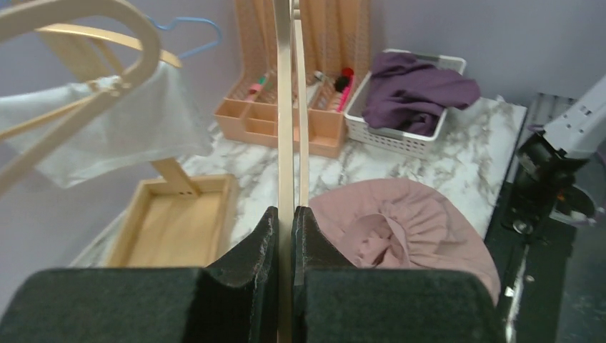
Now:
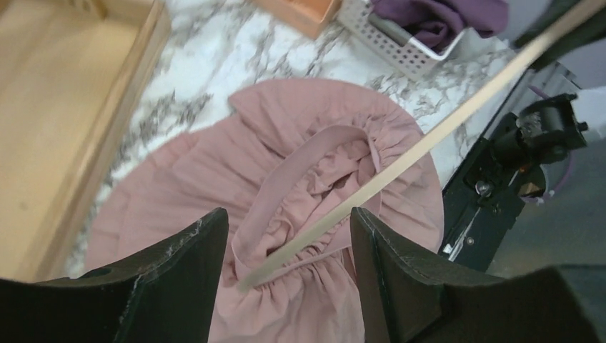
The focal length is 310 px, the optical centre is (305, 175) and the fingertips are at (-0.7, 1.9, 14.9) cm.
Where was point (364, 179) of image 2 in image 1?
[397, 250]
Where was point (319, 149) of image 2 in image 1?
[356, 238]
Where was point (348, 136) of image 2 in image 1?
[375, 221]
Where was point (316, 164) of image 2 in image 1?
[358, 250]
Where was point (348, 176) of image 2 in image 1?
[384, 251]
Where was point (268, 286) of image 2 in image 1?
out of view
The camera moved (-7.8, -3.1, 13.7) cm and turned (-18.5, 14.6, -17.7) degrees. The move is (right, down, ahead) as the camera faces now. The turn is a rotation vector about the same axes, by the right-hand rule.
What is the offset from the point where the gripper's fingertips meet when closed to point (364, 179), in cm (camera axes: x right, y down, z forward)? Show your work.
In image 1: (397, 250)
Lens distortion: small
With the camera's turn undone = (397, 250) rotated by (18.5, -14.6, 17.7) degrees = (304, 160)
Shift in x = 304 − 364 = -60 px
Pixels from centre = 304 − 305 = -1 px
Depth = (focal length × move right − pixels from centre × move ahead) ÷ shift = (310 × (-7.8) − (-1) × 13.7) ÷ (-60) = (-2418 − (-13.7)) ÷ (-60) = -2404.3 ÷ (-60) = 40.1 cm
Right of the camera = (x − centre x) × depth ÷ focal length = (364 − 305) × 40.1 ÷ 310 = 7.6 cm
Down from the camera = (y − centre y) × depth ÷ focal length = (179 − 175) × 40.1 ÷ 310 = 0.5 cm
Offset = (right, down, depth) − fingertips = (7.6, 0.5, 40.1) − (-0.7, 1.9, 14.9) = (8.3, -1.4, 25.2) cm
Between the fingers? no
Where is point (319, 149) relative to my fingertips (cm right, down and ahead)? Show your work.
In image 1: (356, 238)
Lens distortion: small
With the camera's turn undone = (356, 238) rotated by (18.5, -14.6, 17.7) degrees = (271, 138)
Shift in x = 271 − 319 = -48 px
Pixels from centre = 271 − 305 = -34 px
Depth = (focal length × move right − pixels from centre × move ahead) ÷ shift = (310 × (-7.8) − (-34) × 13.7) ÷ (-48) = (-2418 − (-465.8)) ÷ (-48) = -1952.2 ÷ (-48) = 40.7 cm
Right of the camera ≈ 1.7 cm
Down from the camera ≈ -3.3 cm
Offset = (right, down, depth) − fingertips = (1.7, -3.3, 40.7) − (-0.7, 1.9, 14.9) = (2.4, -5.2, 25.8) cm
Between the fingers? no
